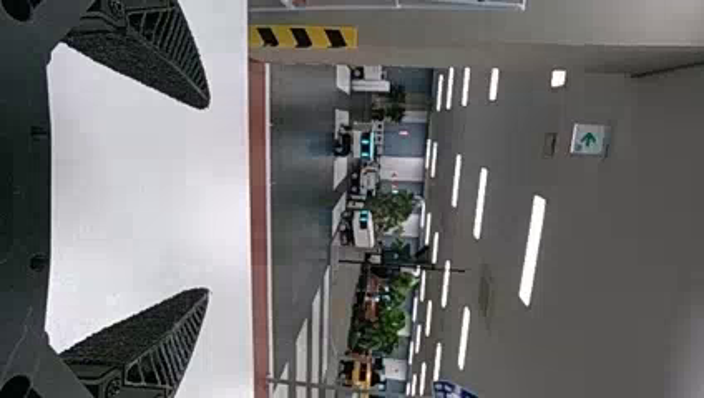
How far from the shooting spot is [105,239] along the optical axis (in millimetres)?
277

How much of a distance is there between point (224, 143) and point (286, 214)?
3.408 m

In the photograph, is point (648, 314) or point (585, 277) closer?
point (648, 314)

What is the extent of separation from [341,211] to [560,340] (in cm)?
523.5

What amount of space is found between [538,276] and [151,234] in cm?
423.9

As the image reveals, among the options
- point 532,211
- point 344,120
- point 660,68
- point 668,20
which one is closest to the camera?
point 668,20

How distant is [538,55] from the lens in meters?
2.050

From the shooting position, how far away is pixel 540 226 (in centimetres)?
387.9

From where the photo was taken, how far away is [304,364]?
196.68 inches

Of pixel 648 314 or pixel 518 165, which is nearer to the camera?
pixel 648 314

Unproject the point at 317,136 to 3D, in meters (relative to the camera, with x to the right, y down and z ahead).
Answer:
(-0.487, -0.865, 5.123)

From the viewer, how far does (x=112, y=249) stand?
0.284 meters

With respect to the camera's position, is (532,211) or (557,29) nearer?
(557,29)

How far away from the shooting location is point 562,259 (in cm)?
339.9

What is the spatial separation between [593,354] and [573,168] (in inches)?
62.17

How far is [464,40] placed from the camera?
1853mm

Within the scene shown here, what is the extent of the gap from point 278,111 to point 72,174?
323.8 cm

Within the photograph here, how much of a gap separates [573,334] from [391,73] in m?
8.698

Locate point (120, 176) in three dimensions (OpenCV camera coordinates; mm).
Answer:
(-187, -17, 288)

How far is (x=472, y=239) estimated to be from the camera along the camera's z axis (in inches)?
270.81

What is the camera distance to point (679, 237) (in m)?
2.055

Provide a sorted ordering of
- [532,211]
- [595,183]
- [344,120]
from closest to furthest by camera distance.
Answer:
[595,183], [532,211], [344,120]

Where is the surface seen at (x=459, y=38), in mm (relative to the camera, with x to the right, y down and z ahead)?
(552, -821, 1848)
